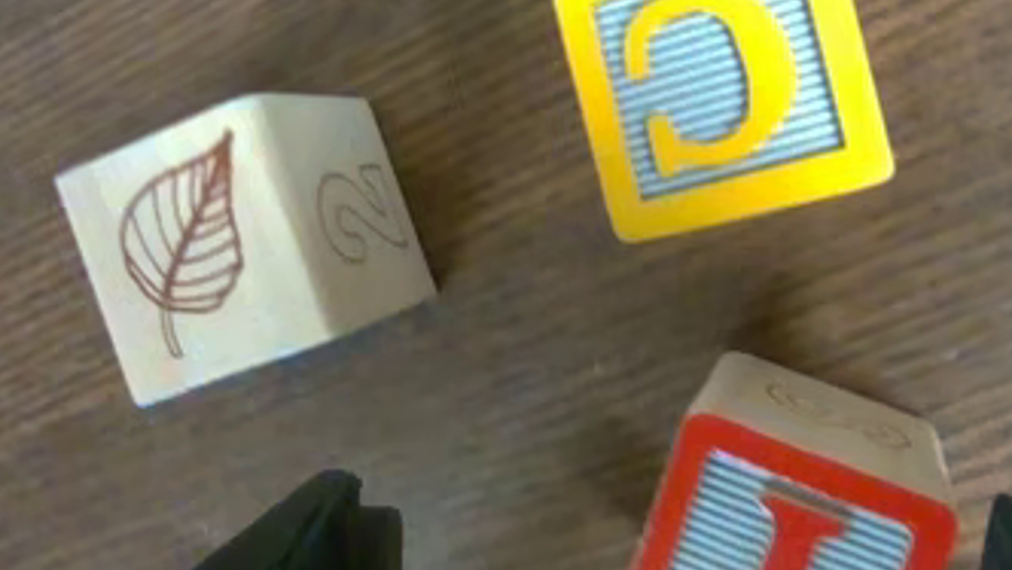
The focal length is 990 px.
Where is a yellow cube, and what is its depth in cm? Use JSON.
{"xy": [708, 19], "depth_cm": 10.5}
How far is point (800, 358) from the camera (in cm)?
13.5
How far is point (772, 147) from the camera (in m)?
0.104
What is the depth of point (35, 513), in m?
0.163
